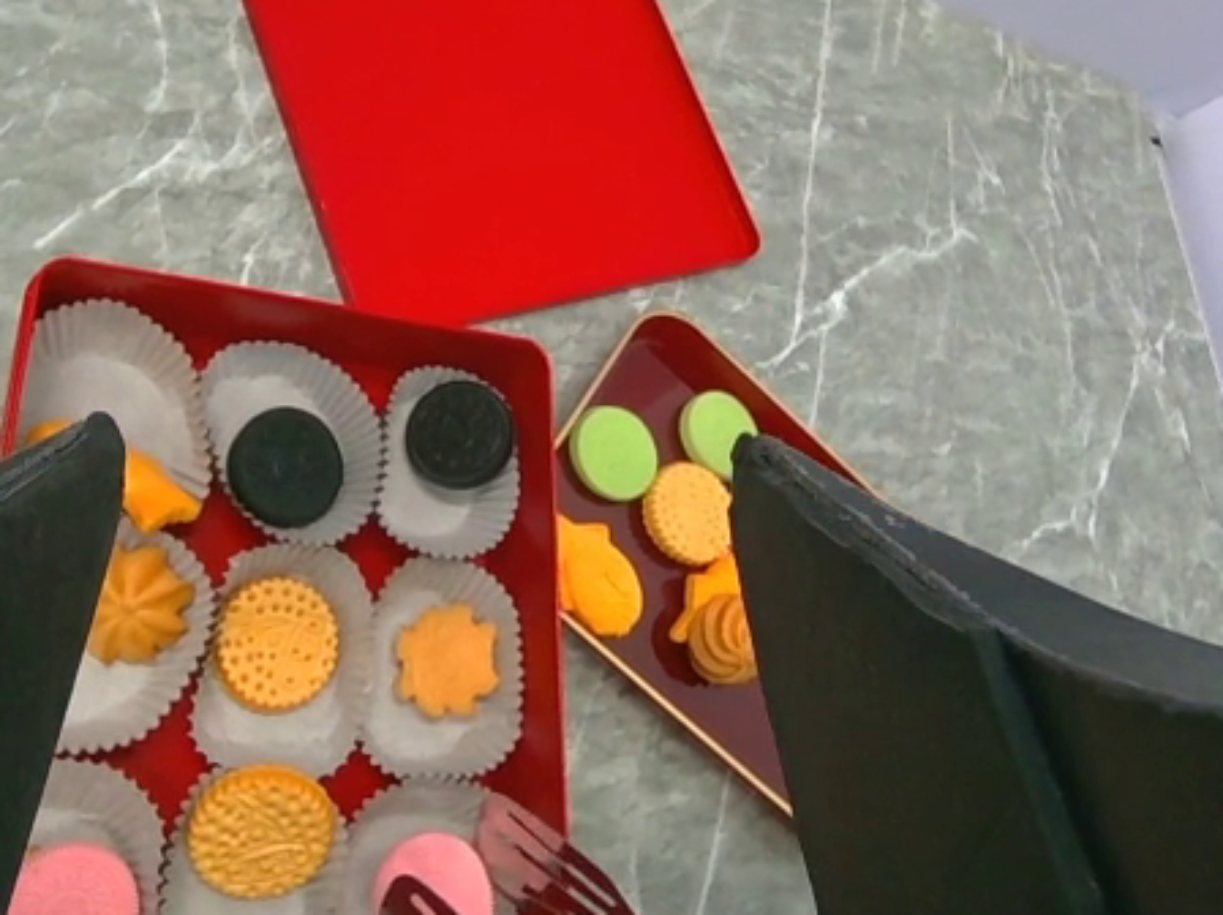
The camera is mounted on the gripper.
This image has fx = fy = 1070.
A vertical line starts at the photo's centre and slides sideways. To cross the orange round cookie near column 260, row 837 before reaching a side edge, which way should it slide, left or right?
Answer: left
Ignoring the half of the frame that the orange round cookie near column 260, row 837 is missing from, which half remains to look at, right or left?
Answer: left
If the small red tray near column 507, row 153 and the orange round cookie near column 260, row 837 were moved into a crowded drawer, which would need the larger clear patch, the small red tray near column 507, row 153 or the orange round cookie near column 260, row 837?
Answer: the small red tray
